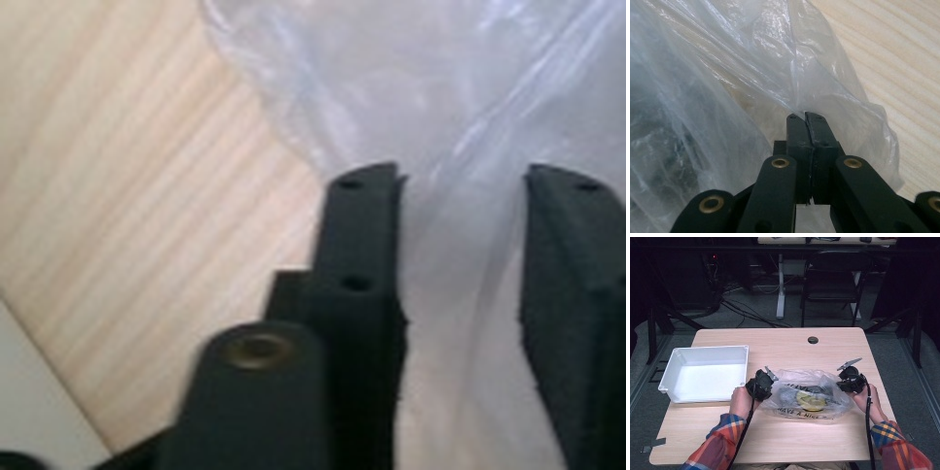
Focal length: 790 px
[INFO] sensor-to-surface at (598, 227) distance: 0.09 meters
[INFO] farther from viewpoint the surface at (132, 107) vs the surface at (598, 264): the surface at (132, 107)
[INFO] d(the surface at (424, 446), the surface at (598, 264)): 0.08 meters
